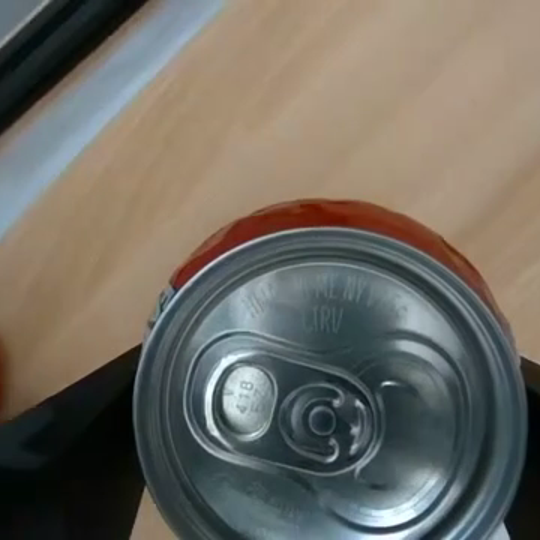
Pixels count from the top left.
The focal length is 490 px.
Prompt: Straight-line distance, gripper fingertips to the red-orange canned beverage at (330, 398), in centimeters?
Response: 3.5 cm

